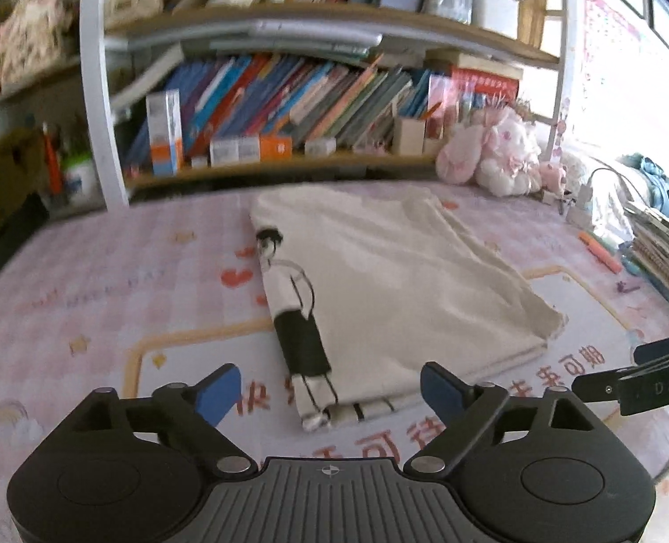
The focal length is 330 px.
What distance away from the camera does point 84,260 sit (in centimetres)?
35.6

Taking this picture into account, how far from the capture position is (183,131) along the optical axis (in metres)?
0.53

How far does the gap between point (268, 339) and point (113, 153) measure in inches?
17.69

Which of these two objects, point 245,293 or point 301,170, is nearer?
point 245,293

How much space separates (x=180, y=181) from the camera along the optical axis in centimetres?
56.6

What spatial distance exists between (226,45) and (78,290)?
0.44m

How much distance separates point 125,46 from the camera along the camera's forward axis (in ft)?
1.40

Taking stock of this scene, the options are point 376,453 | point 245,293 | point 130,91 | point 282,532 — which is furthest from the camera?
point 130,91

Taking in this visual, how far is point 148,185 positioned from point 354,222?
1.262ft

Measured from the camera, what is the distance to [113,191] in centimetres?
47.7

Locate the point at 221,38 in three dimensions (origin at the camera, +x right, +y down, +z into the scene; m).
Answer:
(-0.194, -0.407, 0.448)

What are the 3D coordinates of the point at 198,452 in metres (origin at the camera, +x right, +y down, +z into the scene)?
(-0.030, 0.040, 0.061)

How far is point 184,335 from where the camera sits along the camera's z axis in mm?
259

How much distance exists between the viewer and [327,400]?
0.644ft

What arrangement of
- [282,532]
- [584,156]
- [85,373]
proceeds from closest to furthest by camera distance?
[282,532], [85,373], [584,156]

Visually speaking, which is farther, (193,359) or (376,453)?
(193,359)

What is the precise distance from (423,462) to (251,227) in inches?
15.73

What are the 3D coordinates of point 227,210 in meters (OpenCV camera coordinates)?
(-0.157, -0.091, 0.468)

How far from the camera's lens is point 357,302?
276 millimetres

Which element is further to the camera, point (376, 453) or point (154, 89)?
point (154, 89)

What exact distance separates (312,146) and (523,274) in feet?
1.35

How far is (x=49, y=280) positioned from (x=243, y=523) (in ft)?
1.49

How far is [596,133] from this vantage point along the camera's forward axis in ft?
3.20
